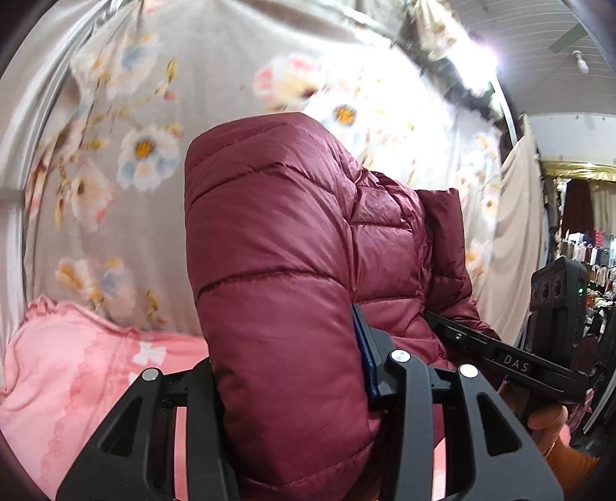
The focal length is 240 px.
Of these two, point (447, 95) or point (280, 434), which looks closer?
point (280, 434)

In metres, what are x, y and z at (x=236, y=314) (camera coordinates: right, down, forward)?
(-0.023, 0.021, 0.071)

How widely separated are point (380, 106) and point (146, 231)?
739 millimetres

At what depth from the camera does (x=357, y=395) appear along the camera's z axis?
0.066 meters

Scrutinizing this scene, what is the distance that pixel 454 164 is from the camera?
833 millimetres

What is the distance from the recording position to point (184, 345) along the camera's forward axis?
1.912 ft

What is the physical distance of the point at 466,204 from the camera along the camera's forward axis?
34.14 inches

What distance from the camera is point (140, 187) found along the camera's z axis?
435 mm

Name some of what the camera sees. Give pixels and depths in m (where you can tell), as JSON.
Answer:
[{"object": "maroon quilted puffer jacket", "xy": [285, 247]}, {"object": "grey floral bedspread", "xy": [135, 116], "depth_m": 0.373}]

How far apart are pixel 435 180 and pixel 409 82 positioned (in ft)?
1.294

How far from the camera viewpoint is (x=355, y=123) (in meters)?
0.591

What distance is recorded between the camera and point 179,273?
0.537 m

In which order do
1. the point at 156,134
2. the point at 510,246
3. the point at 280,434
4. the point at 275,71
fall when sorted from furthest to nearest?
the point at 510,246 → the point at 275,71 → the point at 156,134 → the point at 280,434

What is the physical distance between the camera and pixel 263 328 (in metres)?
0.069

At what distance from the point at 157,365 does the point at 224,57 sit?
79.1 centimetres

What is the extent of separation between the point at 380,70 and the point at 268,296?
808 millimetres

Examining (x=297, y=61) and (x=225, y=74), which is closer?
(x=225, y=74)

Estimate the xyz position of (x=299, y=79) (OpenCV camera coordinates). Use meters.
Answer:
(-0.021, -0.430, 0.488)
